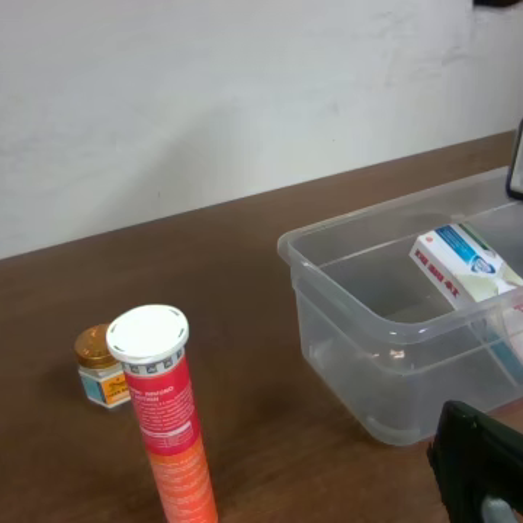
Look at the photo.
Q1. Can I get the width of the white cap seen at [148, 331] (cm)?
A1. ~3.3 centimetres

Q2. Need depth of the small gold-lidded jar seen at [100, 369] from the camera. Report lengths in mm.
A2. ~331 millimetres

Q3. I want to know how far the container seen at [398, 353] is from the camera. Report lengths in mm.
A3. ~244 millimetres

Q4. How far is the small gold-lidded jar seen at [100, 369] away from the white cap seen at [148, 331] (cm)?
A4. ~16.4 centimetres

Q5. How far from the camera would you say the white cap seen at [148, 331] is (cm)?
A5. ~18.4 centimetres

